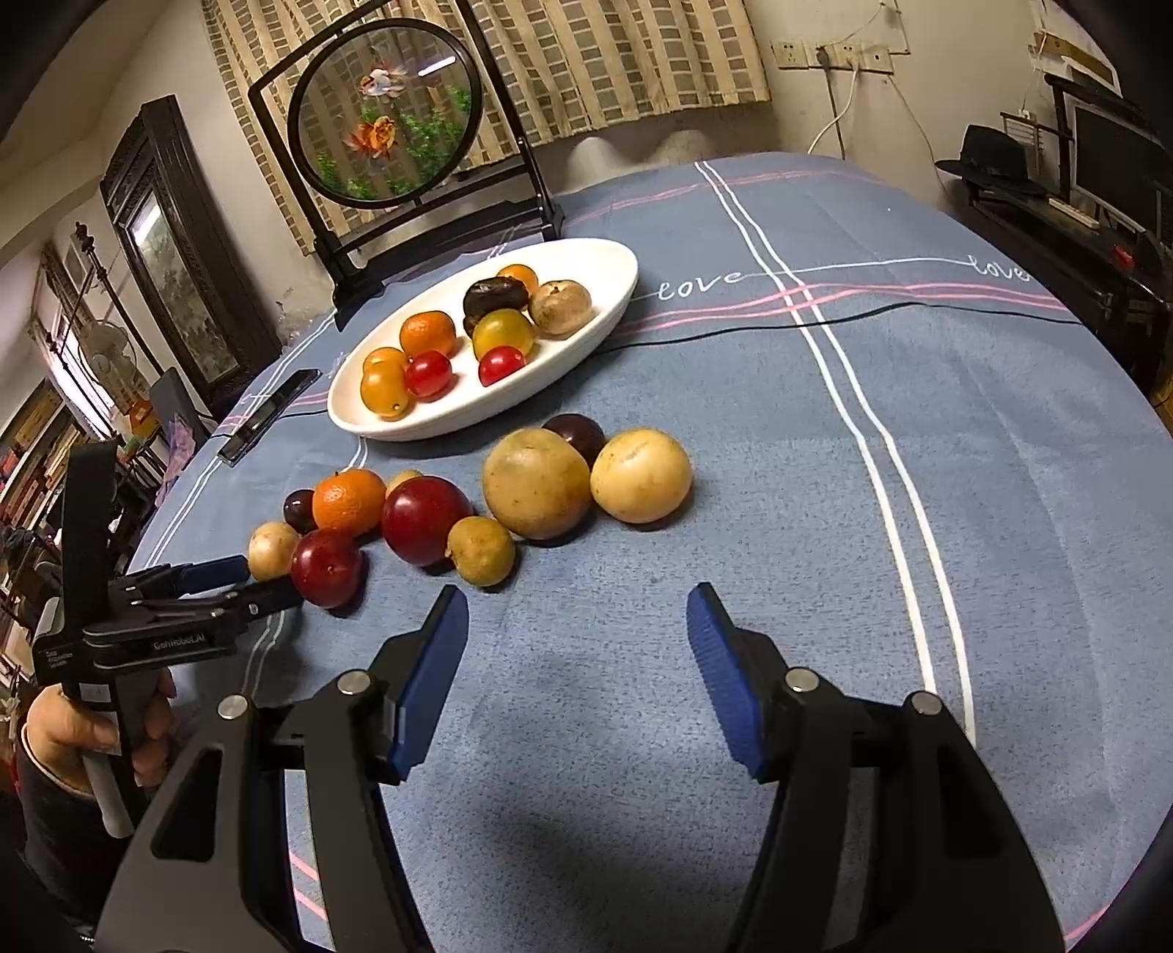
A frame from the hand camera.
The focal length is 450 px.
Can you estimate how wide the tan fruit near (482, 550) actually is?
2.9 cm

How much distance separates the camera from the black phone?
41.6 cm

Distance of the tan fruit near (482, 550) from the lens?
17.0 cm

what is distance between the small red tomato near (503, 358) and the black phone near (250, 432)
37.4 cm

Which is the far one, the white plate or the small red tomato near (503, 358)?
The white plate

